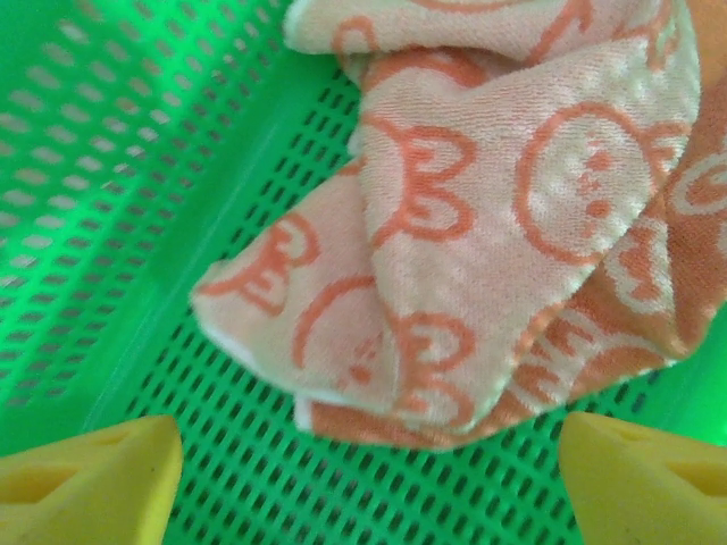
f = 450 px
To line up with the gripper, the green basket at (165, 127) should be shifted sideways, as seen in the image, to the right.
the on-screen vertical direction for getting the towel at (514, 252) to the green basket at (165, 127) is up
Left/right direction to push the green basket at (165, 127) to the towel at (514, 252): right.
